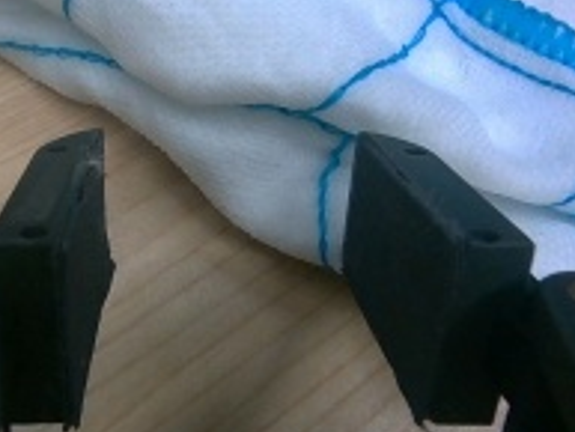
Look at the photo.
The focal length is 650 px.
Pixel <75, 1> appears at a camera distance of 110 mm.
From the camera's viewpoint, the closer of pixel <52, 421> and pixel <504, 16> is pixel <52, 421>.
Relative to the camera, pixel <493, 353> sits at a depth of 79 mm.
A string stretched from pixel <493, 353> to pixel <427, 236> would measure 15 mm.
Pixel <427, 236> sits 80 mm from the camera.
